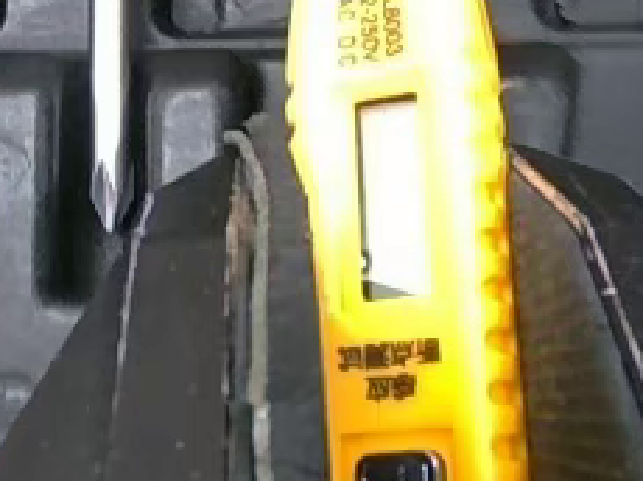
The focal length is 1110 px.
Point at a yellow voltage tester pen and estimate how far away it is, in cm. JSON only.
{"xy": [389, 309], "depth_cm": 8.6}
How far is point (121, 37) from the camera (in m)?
0.121
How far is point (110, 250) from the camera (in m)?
0.119
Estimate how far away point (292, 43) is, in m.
0.101
